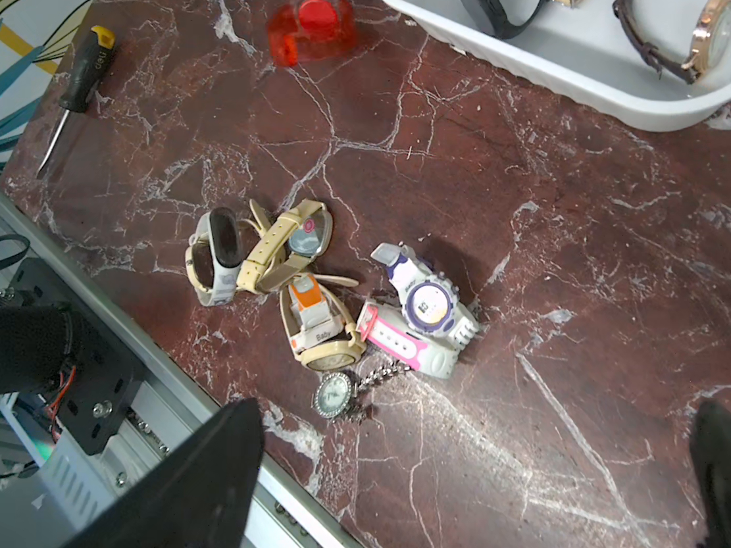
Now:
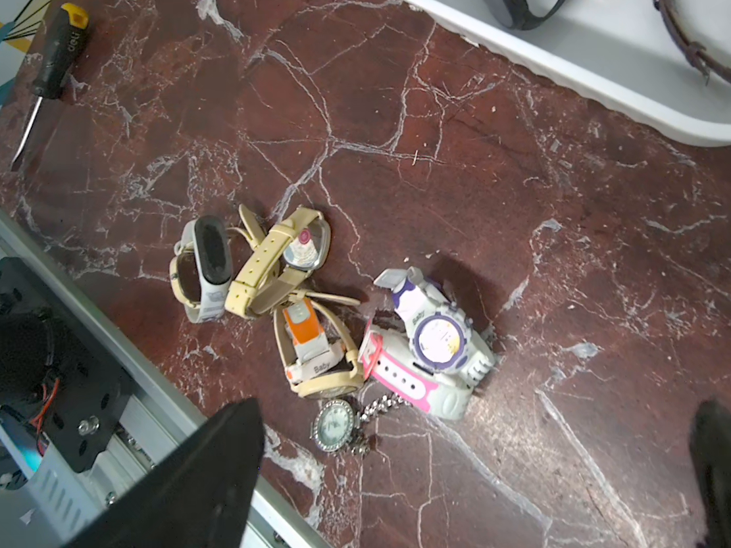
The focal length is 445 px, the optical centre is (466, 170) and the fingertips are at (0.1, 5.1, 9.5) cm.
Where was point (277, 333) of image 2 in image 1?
[283, 310]
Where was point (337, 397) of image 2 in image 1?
[336, 370]
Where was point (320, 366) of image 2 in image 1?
[321, 334]
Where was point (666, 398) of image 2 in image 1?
[631, 355]
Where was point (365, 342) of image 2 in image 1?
[362, 313]
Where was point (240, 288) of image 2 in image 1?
[251, 265]
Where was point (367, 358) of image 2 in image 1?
[364, 326]
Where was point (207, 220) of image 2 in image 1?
[221, 210]
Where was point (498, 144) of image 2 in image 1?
[482, 138]
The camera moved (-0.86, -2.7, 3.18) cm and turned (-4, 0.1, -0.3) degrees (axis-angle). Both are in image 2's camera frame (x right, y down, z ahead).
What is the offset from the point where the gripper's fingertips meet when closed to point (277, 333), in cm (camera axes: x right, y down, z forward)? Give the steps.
Same point in image 1: (283, 310)
Lens distortion: small
With the camera's turn undone = (283, 310) rotated by (4, -0.1, 0.3) degrees = (285, 276)
Disparity in y = 276 - 333 = -57 px
Pixels from centre = 276 - 170 = 106 px
Depth = (focal length × move down - pixels from centre × move ahead) / disparity = (445 × (-2.7) - 106 × 3.18) / (-57) = (-1201.5 - 337.08) / (-57) = -1538.58 / (-57) = 27.0 cm
Right of the camera ≈ -11.4 cm
Down from the camera ≈ 9.2 cm
Offset = (right, down, depth) - fingertips = (-11.4, 9.2, 27.0) - (0.1, 5.1, 9.5) = (-11.5, 4.1, 17.5) cm
Between the fingers? no
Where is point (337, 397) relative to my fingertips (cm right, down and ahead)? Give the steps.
Same point in image 1: (336, 370)
Lens distortion: small
With the camera's turn undone = (336, 370) rotated by (4, -0.1, 0.3) degrees = (338, 333)
Disparity in y = 333 - 397 = -64 px
Pixels from centre = 333 - 170 = 163 px
Depth = (focal length × move down - pixels from centre × move ahead) / disparity = (445 × (-2.7) - 163 × 3.18) / (-64) = (-1201.5 - 518.34) / (-64) = -1719.84 / (-64) = 26.9 cm
Right of the camera ≈ -7.8 cm
Down from the camera ≈ 12.8 cm
Offset = (right, down, depth) - fingertips = (-7.8, 12.8, 26.9) - (0.1, 5.1, 9.5) = (-7.9, 7.7, 17.4) cm
Between the fingers? no
